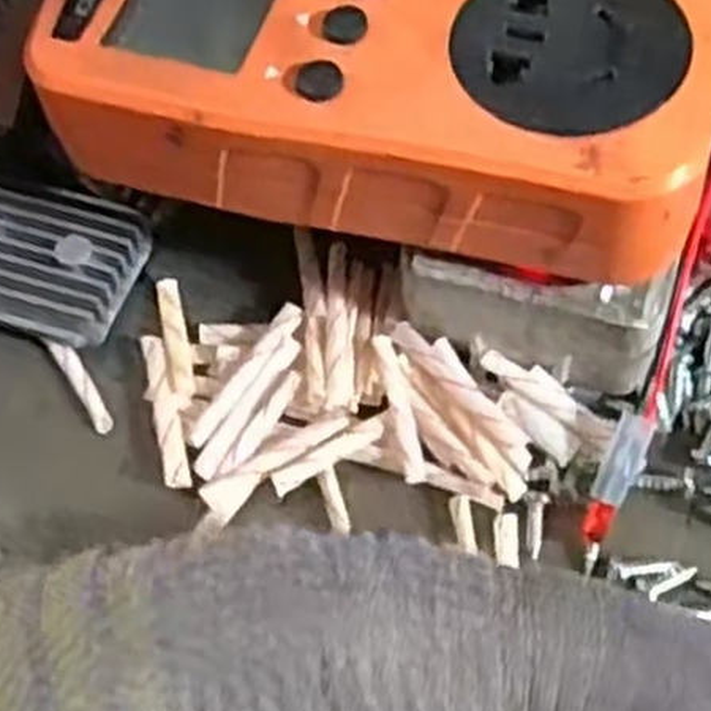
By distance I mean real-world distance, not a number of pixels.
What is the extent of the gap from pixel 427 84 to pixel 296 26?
29 millimetres

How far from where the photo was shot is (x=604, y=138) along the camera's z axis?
18.7cm

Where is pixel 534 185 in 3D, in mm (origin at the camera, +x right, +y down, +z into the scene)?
(30, -29, 190)

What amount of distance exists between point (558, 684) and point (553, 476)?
120 millimetres

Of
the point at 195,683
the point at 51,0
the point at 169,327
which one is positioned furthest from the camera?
the point at 169,327

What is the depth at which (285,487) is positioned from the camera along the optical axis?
9.14 inches

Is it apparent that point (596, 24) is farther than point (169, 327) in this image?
No

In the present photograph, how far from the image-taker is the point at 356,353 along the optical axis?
242 millimetres

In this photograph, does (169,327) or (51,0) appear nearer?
(51,0)

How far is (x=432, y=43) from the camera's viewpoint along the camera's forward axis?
0.20 metres

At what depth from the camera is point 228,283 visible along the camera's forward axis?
0.870 ft

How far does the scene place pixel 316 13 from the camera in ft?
0.68

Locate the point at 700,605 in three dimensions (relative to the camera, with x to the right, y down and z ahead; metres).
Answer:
(0.067, 0.048, 0.219)

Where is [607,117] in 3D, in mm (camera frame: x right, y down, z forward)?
(43, -40, 189)

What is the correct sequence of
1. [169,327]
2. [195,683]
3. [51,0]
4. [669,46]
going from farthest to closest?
1. [169,327]
2. [51,0]
3. [669,46]
4. [195,683]

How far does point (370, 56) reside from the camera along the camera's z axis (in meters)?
0.20

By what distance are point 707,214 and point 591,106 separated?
4.7cm

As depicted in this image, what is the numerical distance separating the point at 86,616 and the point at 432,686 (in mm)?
34

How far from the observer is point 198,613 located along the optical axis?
0.11m

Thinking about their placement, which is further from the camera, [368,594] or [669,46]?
[669,46]

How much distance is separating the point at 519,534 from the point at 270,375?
6.1cm

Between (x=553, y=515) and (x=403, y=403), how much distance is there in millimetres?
38

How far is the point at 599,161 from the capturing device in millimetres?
186
